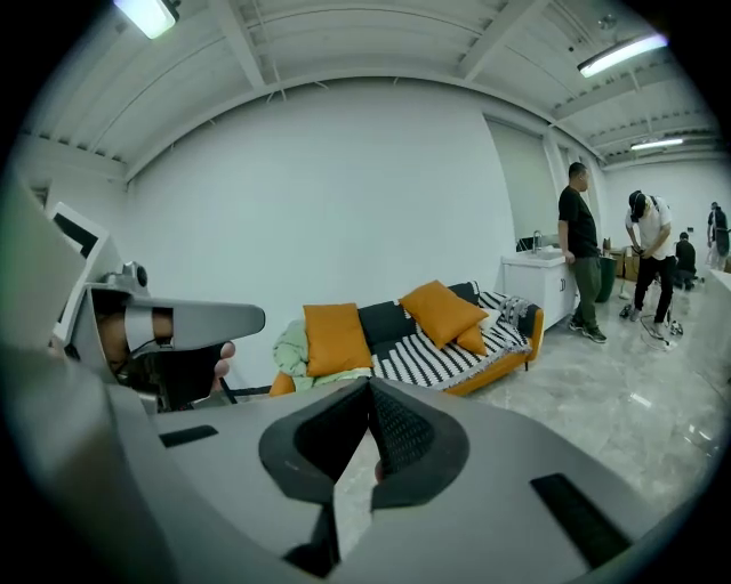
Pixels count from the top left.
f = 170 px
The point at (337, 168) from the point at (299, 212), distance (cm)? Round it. 46 cm
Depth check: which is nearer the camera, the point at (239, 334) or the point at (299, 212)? the point at (239, 334)
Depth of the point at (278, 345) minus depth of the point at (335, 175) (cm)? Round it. -19 cm
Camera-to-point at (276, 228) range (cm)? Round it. 120 cm
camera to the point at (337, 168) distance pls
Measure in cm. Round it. 117 cm
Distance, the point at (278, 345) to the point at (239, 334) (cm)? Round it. 104 cm
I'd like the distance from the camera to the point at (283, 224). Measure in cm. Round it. 120 cm
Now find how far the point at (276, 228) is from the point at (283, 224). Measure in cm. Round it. 6 cm
